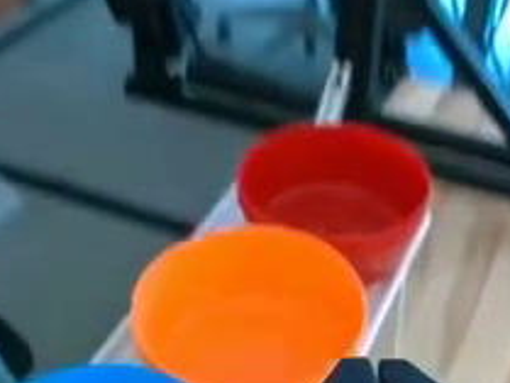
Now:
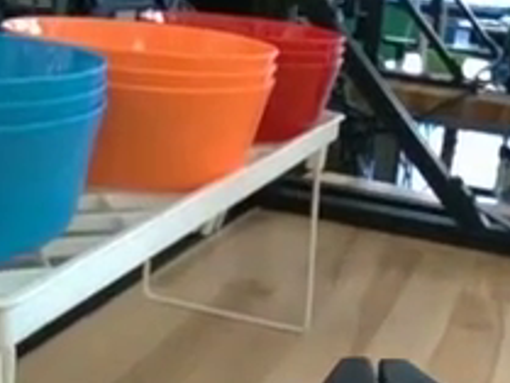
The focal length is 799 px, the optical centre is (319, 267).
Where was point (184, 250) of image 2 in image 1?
hidden
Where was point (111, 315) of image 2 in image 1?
hidden
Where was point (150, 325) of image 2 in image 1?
hidden
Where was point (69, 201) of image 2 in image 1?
out of view
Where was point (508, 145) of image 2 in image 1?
out of view
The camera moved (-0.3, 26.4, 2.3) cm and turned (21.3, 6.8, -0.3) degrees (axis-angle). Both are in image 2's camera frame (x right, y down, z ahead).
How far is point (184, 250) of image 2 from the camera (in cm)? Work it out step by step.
Match in image 1: hidden, so can't triangulate
Estimated depth ≈ 69.2 cm
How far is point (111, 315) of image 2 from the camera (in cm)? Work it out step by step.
Match in image 1: hidden, so can't triangulate
Estimated depth ≈ 55.2 cm
